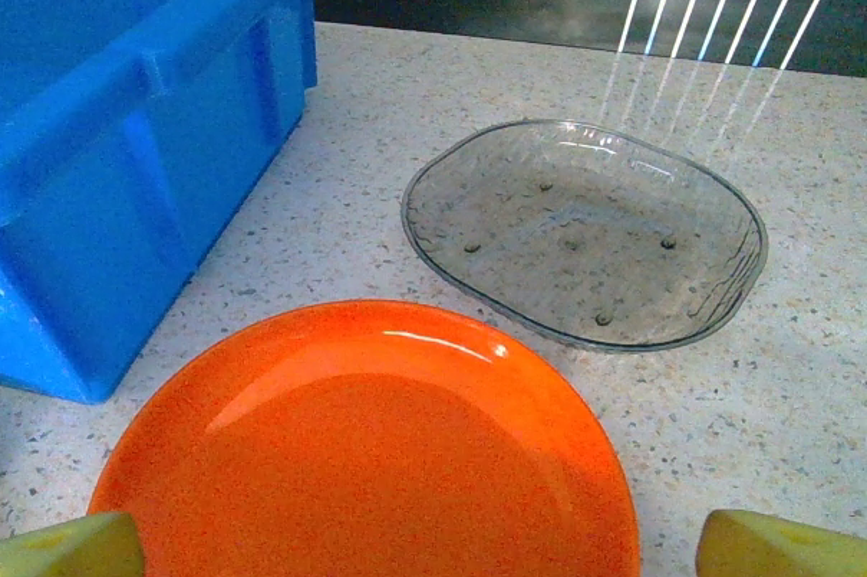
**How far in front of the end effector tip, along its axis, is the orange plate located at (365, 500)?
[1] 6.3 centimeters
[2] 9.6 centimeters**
1

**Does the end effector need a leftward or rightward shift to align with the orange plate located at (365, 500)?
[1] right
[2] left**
2

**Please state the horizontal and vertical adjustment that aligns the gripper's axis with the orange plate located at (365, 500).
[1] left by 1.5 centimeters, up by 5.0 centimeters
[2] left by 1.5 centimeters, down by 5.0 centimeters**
2

